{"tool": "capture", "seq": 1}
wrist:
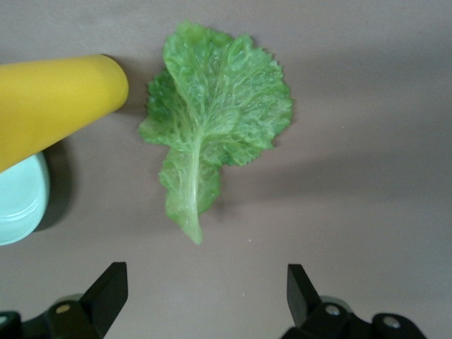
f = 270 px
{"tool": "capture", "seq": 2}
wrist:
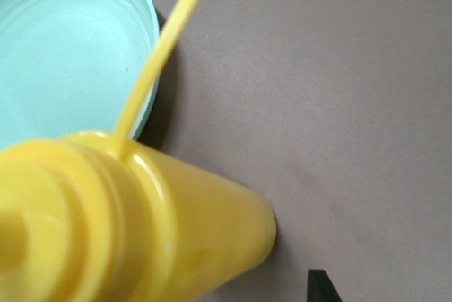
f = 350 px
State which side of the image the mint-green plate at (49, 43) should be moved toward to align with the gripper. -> right
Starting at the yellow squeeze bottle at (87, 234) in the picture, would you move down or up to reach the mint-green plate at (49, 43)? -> up
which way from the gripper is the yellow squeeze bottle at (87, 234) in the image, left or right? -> left
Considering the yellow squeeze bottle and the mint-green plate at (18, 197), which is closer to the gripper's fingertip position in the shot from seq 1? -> the yellow squeeze bottle
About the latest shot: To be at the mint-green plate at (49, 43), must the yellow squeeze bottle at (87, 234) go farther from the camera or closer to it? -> farther
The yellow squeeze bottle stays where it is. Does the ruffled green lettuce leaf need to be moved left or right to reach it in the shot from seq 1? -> left
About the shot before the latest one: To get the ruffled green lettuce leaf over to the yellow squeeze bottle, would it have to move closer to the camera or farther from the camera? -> closer
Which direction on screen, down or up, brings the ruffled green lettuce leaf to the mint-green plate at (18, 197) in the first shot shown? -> down
